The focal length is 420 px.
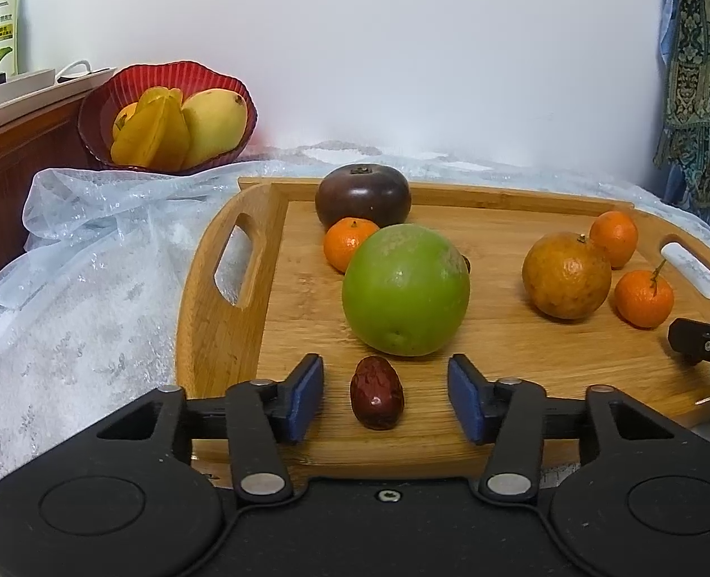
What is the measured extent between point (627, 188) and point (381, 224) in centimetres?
52.2

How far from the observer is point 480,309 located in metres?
0.234

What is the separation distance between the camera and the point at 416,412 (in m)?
0.172

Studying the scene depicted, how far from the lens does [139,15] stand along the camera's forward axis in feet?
1.534

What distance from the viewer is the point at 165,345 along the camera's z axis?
0.668 feet

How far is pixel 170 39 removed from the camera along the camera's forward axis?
49.8 cm

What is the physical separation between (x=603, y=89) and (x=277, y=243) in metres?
0.642

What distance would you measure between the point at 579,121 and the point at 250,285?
646 mm

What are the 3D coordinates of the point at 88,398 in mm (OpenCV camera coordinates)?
(-132, 56, 172)

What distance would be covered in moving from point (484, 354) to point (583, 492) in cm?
15.2

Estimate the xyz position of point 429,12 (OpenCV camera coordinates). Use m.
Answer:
(0.102, -0.398, 0.507)

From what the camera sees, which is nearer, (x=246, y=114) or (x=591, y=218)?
(x=591, y=218)

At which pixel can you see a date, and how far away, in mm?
(376, 399), 154 mm

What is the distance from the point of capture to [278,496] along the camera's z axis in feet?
0.197

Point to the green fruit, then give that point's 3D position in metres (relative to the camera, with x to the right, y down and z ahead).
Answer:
(407, 289), at (0.021, 0.000, 0.168)

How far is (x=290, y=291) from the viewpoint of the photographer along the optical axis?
0.238m

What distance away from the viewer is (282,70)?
546 mm

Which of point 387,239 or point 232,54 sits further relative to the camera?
point 232,54
